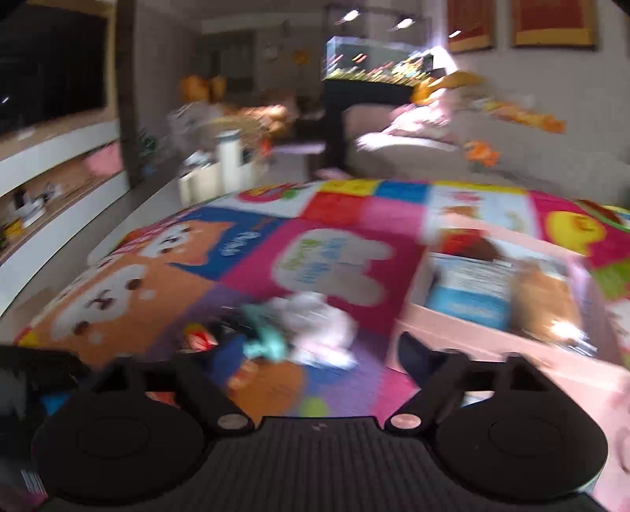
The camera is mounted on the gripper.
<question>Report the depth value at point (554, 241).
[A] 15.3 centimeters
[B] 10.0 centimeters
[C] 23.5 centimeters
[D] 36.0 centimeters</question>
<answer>[D]</answer>
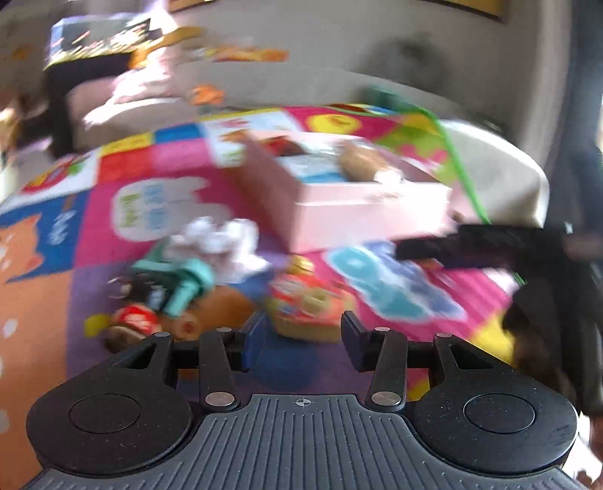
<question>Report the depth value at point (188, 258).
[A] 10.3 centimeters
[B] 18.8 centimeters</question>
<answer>[B]</answer>
